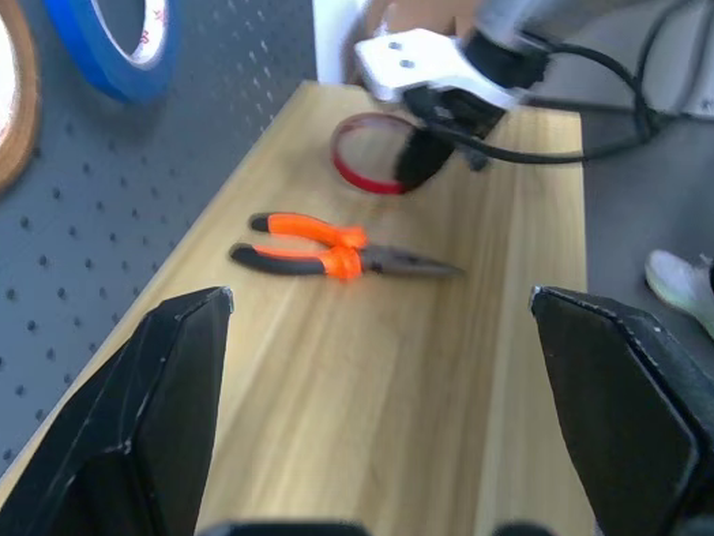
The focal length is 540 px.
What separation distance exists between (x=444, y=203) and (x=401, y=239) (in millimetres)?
55

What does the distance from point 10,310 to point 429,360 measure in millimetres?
224

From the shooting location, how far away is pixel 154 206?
1.136 ft

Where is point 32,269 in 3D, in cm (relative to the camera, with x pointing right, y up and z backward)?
(-15.9, -0.1, -25.7)

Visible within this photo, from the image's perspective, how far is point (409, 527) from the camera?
0.255 meters

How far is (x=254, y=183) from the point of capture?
441 mm

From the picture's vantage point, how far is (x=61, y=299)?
0.279m

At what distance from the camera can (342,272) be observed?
1.199 feet

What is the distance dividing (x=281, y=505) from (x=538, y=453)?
0.134m

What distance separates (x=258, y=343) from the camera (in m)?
0.330

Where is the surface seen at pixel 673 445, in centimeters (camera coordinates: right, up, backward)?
(3.8, -2.1, -6.6)

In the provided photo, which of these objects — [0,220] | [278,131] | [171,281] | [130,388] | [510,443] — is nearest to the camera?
[130,388]

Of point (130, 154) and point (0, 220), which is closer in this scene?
point (0, 220)

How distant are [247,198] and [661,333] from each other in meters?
0.379

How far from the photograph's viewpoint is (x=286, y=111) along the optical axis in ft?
1.721

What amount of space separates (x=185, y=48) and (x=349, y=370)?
23.3 cm

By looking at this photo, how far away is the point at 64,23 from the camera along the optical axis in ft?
0.688

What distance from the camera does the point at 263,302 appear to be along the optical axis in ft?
1.156

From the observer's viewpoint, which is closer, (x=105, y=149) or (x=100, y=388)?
(x=100, y=388)

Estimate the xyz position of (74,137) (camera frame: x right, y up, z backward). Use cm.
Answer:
(-14.4, 6.7, -26.6)

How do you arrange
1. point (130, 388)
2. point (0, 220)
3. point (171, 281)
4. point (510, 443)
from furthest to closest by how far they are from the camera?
point (171, 281), point (510, 443), point (0, 220), point (130, 388)

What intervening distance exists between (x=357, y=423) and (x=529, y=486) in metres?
0.092
